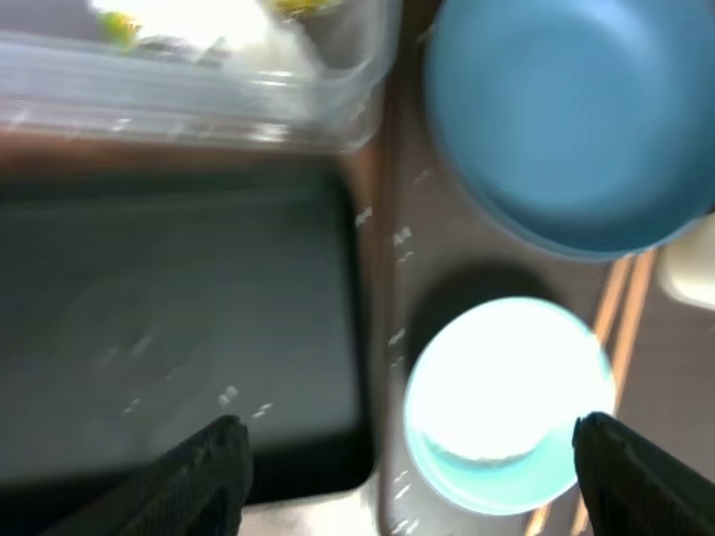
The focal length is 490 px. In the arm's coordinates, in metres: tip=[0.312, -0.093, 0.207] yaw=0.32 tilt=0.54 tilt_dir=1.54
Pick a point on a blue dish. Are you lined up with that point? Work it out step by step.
Blue dish: pixel (589, 90)
Where the gripper would land: (340, 337)
Error right in the image ≈ 0.169 m
Error up in the image ≈ 0.169 m
Image right, in the arm's axes = (cos(yaw), sin(yaw)) = (cos(0.32), sin(0.32)) = (0.949, 0.315)
Image up, in the arm's axes = (-sin(yaw), cos(yaw)) = (-0.315, 0.949)
Move = error right * image right + error up * image up = 0.169 * (0.949, 0.315) + 0.169 * (-0.315, 0.949) = (0.107, 0.214) m
Target = tip + move = (0.312, -0.093) + (0.107, 0.214) = (0.419, 0.121) m
Distance to move = sqrt(0.107^2 + 0.214^2) = 0.239 m
Lined up (within 0.02 m)? 0.239 >= 0.02, so no
